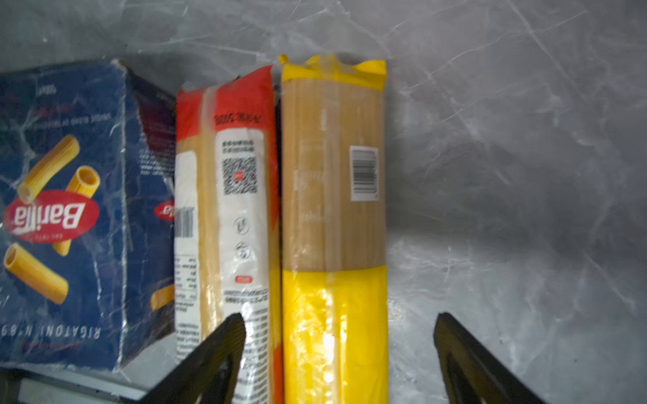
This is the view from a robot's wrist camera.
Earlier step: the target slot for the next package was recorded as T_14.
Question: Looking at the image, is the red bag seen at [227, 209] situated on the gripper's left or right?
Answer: left

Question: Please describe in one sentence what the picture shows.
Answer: A blue Barilla rigatoni box and two long plastic packages, one with red and white areas and one with yellow ends, lie side by side on a grey marbled surface, with two dark gripper fingertips at the bottom edge.

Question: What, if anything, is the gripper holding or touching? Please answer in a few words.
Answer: Nothing clearly held

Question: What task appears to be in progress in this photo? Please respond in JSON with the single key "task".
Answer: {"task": "arranging or picking up packaged food items on a surface"}

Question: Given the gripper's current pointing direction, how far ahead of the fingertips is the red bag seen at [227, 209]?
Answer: 69 mm

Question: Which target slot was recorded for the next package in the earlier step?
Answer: The target slot recorded for the next package was T_14.

